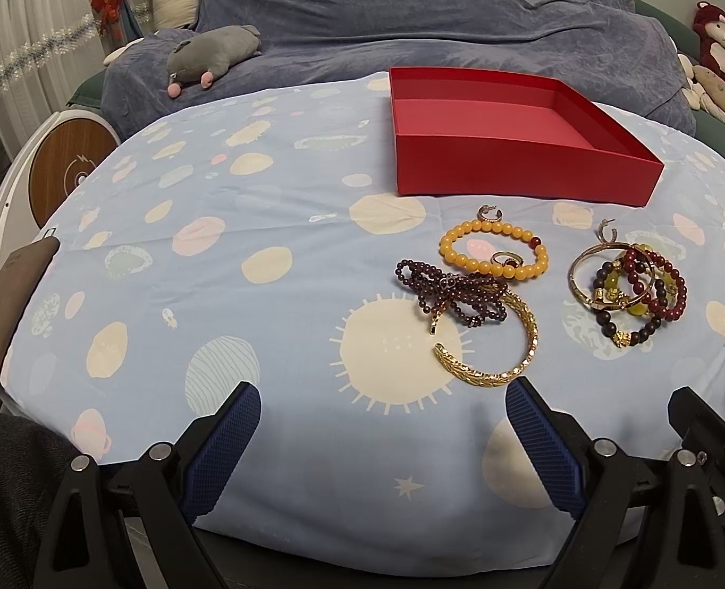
Which of these two is further from the camera: the surface at (x=288, y=428), the surface at (x=562, y=150)? Reply in plain English.
=> Of the pair the surface at (x=288, y=428) and the surface at (x=562, y=150), the one farther out is the surface at (x=562, y=150).
What's the camera depth reading for the surface at (x=598, y=315) (cm)? A rough figure will do. Reply in plain English.
=> From the look of it, the surface at (x=598, y=315) is 16 cm from the camera.
What is the distance between the camera and the surface at (x=523, y=226) (cm)? A rough figure will do. Reply in plain English.
=> From where the picture was taken, the surface at (x=523, y=226) is about 21 cm away.
